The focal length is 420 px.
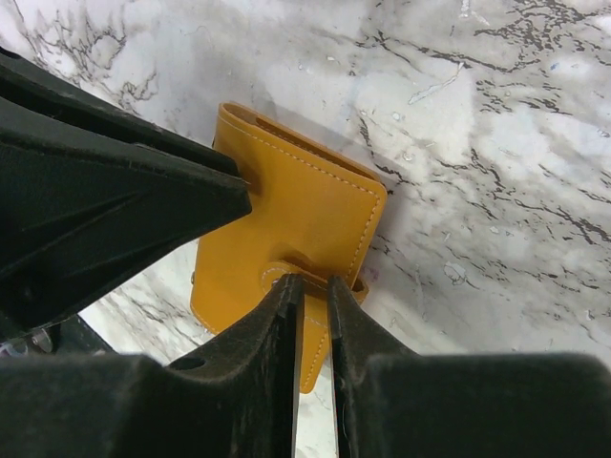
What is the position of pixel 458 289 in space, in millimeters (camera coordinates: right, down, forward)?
(55, 22, 144)

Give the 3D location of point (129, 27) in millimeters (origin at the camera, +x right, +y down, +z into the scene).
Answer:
(-81, -93, 194)

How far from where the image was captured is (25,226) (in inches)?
4.60

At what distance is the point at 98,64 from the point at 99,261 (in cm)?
13.0

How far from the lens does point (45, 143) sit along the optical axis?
0.339 ft

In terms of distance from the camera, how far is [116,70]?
210 mm

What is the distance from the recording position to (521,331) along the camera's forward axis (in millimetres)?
136

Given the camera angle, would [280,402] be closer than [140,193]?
Yes

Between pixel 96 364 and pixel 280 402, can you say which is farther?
pixel 280 402

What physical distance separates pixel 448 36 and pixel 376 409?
0.393 ft

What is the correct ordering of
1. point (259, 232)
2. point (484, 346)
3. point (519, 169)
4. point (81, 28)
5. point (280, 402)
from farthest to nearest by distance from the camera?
point (81, 28) → point (259, 232) → point (484, 346) → point (519, 169) → point (280, 402)

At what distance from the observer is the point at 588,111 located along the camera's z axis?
0.11 metres

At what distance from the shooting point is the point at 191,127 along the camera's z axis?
193 millimetres

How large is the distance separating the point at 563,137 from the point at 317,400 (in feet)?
0.53

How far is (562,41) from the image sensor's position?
105mm

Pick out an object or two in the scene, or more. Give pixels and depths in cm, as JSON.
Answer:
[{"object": "card holder", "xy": [299, 205], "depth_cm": 15.2}]

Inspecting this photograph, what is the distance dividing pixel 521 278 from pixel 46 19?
0.868 feet

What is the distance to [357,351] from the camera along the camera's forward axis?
0.08 metres
